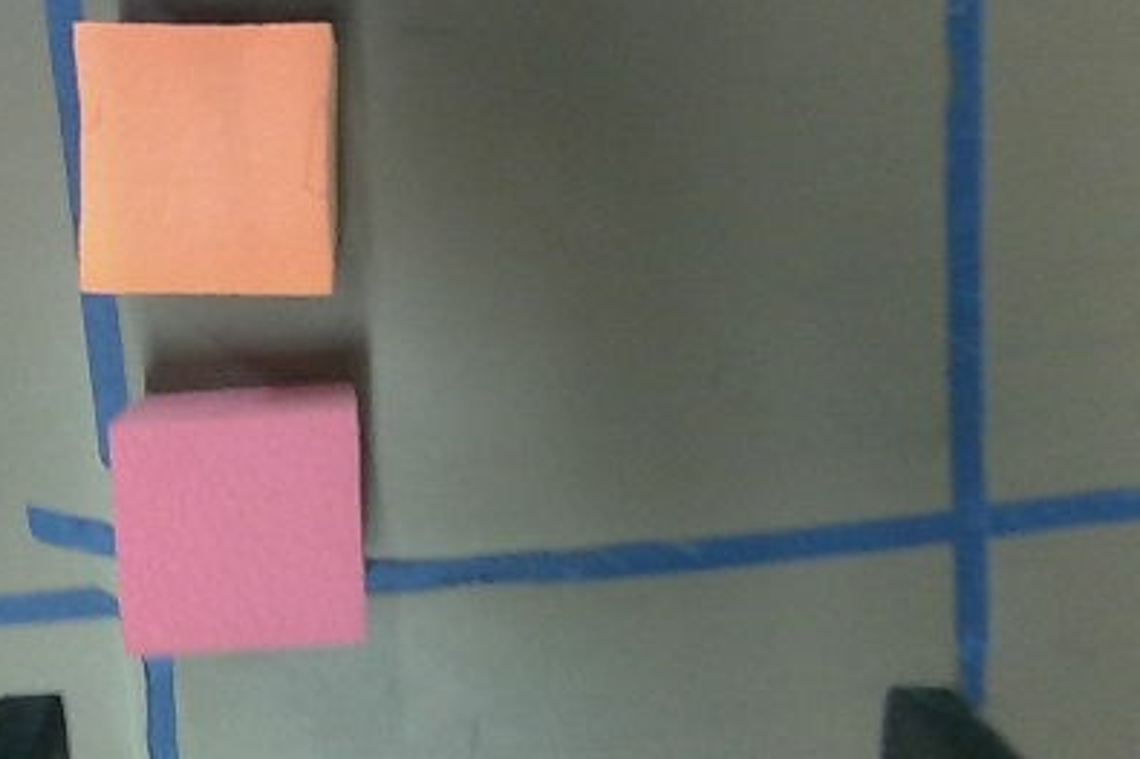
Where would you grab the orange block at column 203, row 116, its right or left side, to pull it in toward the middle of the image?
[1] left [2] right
2
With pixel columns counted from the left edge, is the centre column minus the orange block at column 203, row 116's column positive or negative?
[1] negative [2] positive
2
